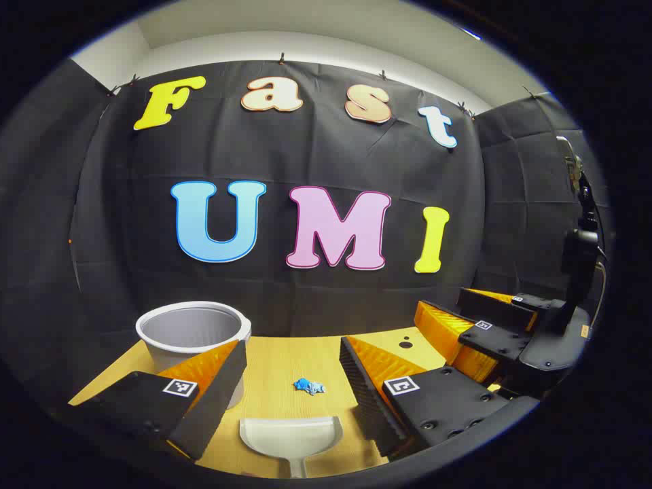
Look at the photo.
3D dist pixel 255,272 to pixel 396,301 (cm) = 48
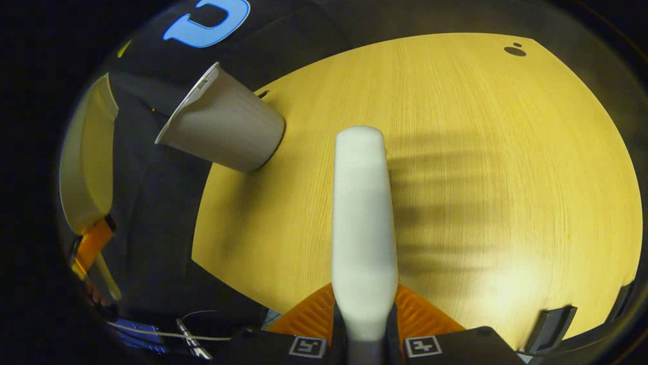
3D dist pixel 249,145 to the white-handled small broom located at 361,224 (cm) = 37
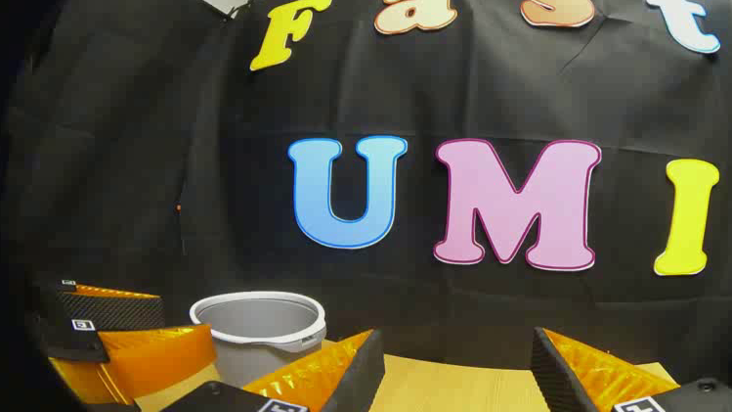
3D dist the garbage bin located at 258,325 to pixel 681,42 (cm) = 115
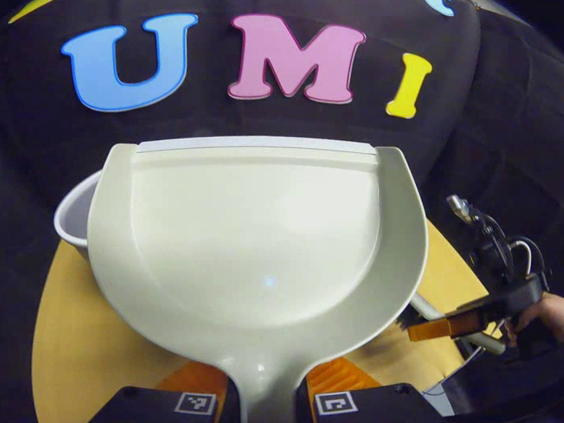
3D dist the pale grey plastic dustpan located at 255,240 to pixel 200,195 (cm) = 4
